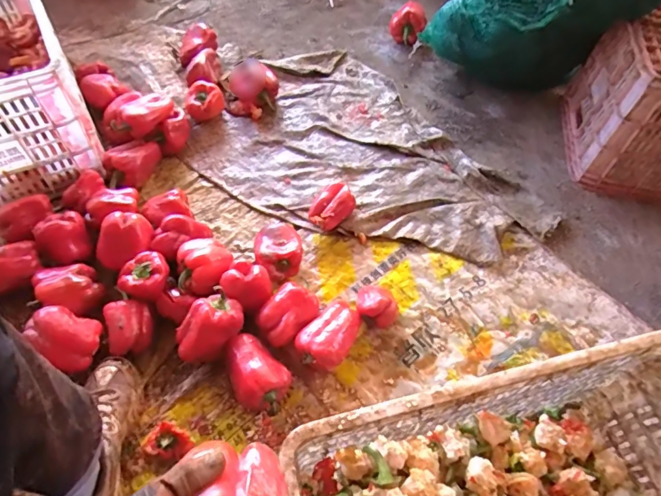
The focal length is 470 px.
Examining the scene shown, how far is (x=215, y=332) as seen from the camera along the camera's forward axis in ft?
2.514

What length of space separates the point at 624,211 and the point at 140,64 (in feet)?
4.145

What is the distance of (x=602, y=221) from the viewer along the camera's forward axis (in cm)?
105.8

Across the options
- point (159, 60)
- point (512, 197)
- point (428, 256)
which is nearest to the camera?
point (428, 256)

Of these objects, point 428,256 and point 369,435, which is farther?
point 428,256

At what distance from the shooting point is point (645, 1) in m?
1.060

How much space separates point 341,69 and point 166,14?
0.586 metres

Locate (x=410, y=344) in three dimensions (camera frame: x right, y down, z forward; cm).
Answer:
(14.8, 17.8, 86.8)

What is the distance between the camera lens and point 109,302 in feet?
2.823

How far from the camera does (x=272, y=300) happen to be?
817 millimetres

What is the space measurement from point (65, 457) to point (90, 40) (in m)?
1.183

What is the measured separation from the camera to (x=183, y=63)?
1.243m

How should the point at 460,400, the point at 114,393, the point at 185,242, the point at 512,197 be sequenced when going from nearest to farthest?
1. the point at 460,400
2. the point at 114,393
3. the point at 185,242
4. the point at 512,197

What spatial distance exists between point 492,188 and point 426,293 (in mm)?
337

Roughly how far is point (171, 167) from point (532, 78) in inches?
37.74

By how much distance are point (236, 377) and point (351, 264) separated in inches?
13.19

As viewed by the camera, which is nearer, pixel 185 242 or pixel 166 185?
pixel 185 242

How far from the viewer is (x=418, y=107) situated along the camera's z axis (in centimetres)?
122.7

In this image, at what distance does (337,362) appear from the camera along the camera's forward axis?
0.787 meters

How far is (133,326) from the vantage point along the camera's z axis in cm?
79.6

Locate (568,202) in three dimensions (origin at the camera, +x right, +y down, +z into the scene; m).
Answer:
(0.551, -0.106, 1.086)

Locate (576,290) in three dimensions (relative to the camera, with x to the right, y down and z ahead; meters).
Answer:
(0.497, 0.086, 0.947)
